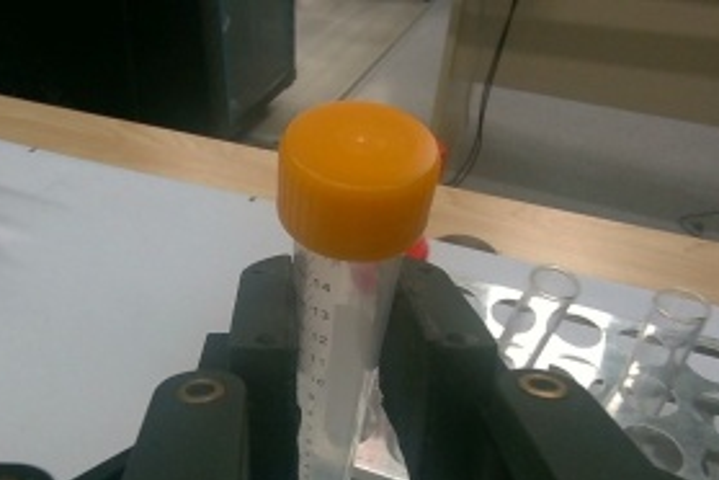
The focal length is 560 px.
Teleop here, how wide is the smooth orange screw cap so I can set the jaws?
0.8 inches
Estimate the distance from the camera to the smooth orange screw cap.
2.7 inches
